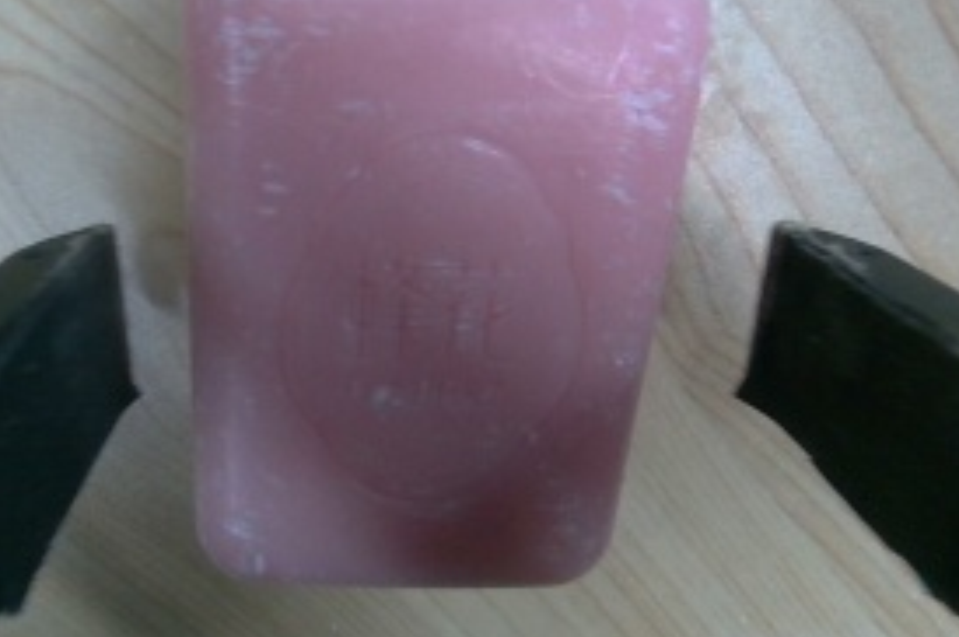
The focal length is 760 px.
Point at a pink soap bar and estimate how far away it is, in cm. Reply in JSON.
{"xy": [442, 110], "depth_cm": 6.0}
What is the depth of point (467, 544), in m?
0.074
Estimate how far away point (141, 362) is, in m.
0.108
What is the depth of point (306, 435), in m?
0.070
